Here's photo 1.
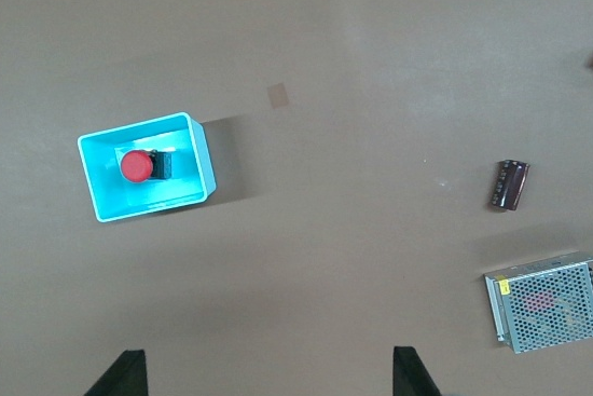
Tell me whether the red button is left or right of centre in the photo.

left

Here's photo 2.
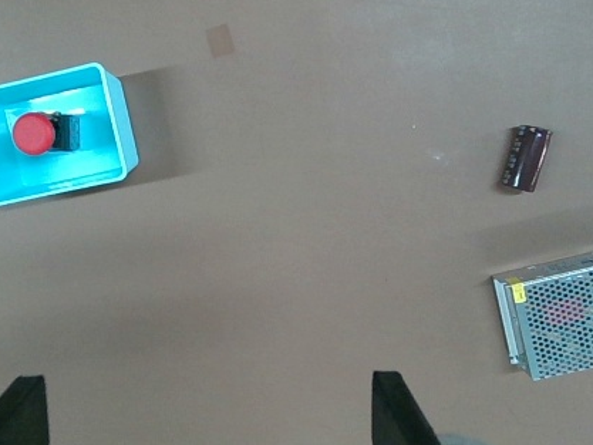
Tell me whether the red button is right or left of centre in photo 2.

left

